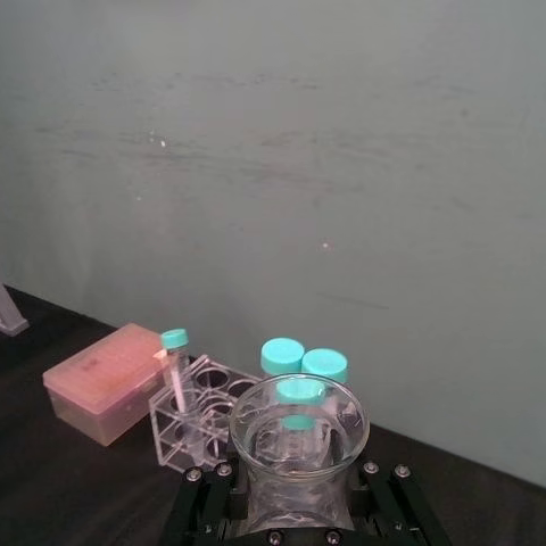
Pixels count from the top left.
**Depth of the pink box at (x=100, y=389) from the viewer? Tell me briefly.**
In camera coordinates, the pink box at (x=100, y=389) has a depth of 420 millimetres.

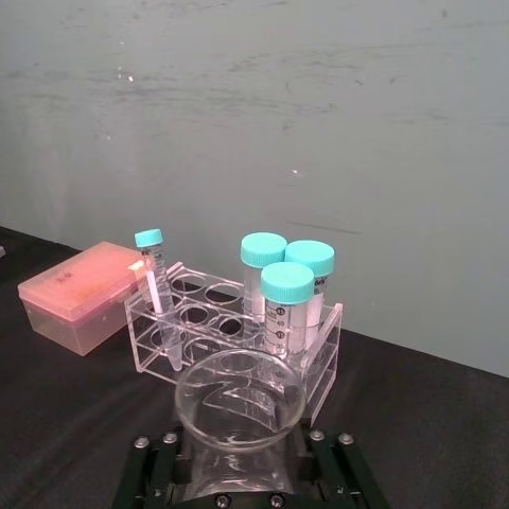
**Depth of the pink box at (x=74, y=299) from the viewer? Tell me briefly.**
In camera coordinates, the pink box at (x=74, y=299) has a depth of 384 millimetres.

